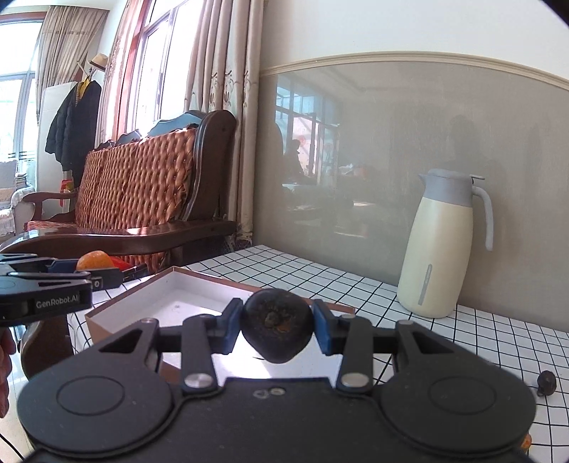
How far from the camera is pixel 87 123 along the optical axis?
164.6cm

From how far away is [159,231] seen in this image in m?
0.598

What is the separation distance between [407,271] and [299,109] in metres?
0.514

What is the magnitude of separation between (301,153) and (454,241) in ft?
1.523

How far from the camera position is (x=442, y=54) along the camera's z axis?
40.8 centimetres

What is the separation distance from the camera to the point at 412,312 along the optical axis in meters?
0.447

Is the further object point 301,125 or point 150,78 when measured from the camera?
point 150,78

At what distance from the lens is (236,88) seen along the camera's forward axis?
72.0 centimetres

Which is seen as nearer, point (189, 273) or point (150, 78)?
point (189, 273)

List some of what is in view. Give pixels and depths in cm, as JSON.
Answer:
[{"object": "dark wrinkled fruit", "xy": [276, 329], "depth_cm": 12.1}]

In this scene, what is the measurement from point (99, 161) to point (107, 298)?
1.375 meters

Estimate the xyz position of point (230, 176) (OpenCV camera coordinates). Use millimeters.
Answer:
(-145, -200, 788)

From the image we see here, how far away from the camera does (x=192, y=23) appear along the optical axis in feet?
3.519

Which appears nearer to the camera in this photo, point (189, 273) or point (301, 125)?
point (189, 273)

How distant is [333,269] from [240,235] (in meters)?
0.326

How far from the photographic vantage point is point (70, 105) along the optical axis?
1.559m

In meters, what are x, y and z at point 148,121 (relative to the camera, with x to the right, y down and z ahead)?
(-0.852, -0.788, 1.463)

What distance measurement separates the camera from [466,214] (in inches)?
14.83
